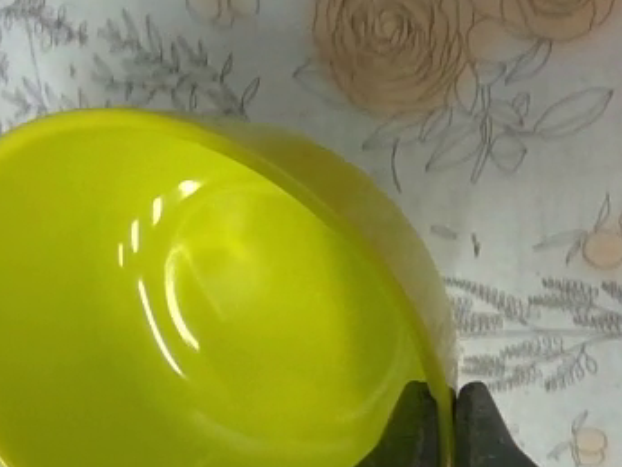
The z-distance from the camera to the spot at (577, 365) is twenty-one centimetres.
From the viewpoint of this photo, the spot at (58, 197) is seventeen centimetres away.
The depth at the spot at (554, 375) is twenty-one centimetres.
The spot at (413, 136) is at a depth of twenty centimetres.
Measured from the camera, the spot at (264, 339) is nineteen centimetres away.
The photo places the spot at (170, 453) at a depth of twenty centimetres.
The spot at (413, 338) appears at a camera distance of twelve centimetres.
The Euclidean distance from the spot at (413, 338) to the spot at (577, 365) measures ten centimetres.
